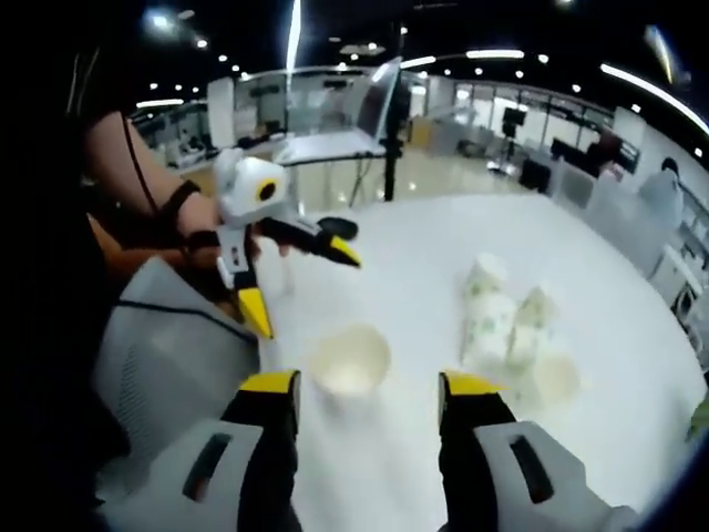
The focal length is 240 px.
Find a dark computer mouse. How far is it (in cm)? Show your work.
Pixel: (343, 227)
Endpoints: (323, 218), (356, 234)
Apparent size = sqrt((356 - 323)^2 + (234 - 218)^2) = 37 px
Actual size ≈ 7.8 cm
Depth = focal length * actual size / apparent size = 240 * 7.8 / 37 = 50.6 cm
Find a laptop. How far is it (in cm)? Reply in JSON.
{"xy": [368, 102], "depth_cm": 58.3}
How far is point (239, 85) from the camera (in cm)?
365.3
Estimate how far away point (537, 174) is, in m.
3.007
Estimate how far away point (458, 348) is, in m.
0.285
